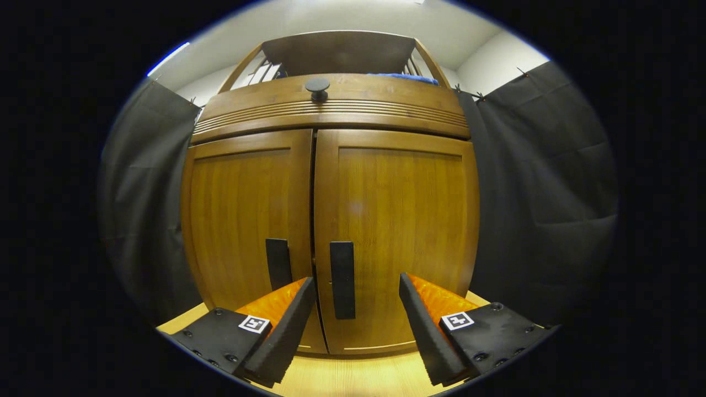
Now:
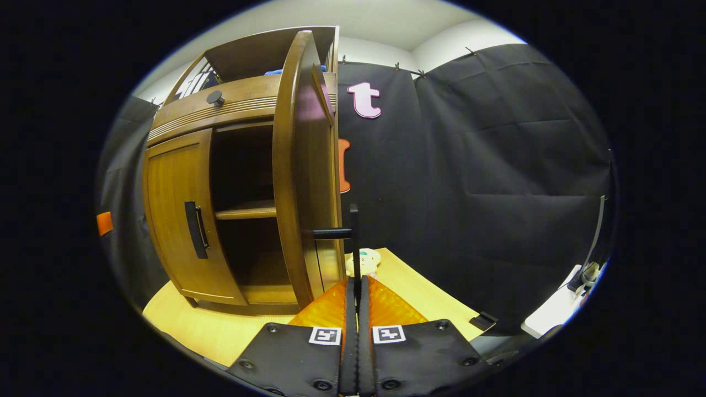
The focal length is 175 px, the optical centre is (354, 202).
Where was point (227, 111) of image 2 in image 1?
[334, 109]
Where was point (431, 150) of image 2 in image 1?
[500, 179]
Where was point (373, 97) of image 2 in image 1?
hidden
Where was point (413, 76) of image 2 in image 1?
[474, 99]
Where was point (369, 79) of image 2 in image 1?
hidden
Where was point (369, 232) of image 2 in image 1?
hidden
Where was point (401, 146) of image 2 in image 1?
hidden
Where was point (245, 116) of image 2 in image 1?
[367, 121]
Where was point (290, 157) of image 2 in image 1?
moved
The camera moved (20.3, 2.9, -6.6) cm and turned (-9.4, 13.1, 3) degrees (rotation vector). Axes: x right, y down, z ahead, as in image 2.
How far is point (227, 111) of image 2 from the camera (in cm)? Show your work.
In image 1: (334, 109)
Lens distortion: too large to triangulate
Depth ≈ 27.9 cm
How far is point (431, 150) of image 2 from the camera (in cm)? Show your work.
In image 1: (500, 179)
Lens distortion: too large to triangulate
Depth ≈ 104.2 cm
